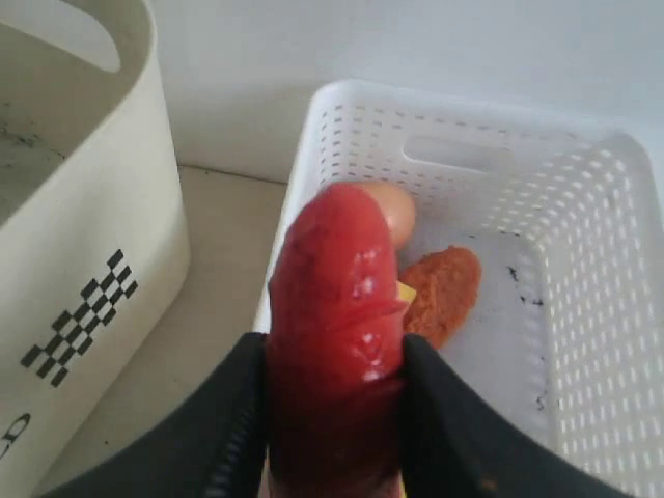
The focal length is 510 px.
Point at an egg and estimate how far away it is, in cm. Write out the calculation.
Location: (393, 205)
Endpoints: (376, 181), (410, 234)
Size in pixels = √((410 − 376)² + (234 − 181)²) = 63 px
Physical size ≈ 3.3 cm
Depth = focal length × physical size / size in pixels = 510 × 3.3 / 63 = 26.7 cm
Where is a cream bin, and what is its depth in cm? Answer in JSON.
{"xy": [72, 238], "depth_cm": 14.5}
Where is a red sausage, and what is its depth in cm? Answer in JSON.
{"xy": [335, 311], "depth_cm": 8.9}
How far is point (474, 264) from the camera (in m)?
0.26
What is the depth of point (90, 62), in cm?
21.6
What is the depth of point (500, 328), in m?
0.27
